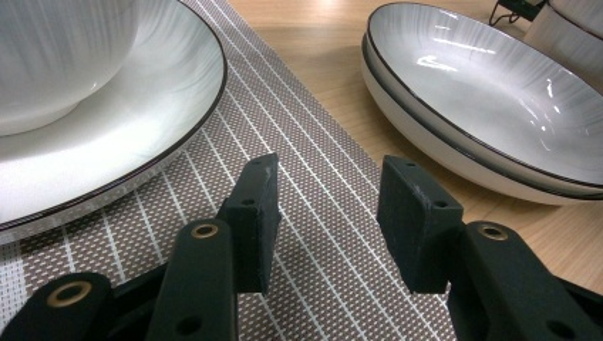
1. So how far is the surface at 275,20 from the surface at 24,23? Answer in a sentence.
It comes to 207 millimetres.
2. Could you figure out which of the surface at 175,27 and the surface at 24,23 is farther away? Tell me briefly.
The surface at 175,27, by depth.
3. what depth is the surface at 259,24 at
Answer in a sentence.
Its depth is about 245 millimetres.
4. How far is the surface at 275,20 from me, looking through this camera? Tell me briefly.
Depth: 257 millimetres.
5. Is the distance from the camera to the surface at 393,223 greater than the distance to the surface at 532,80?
no
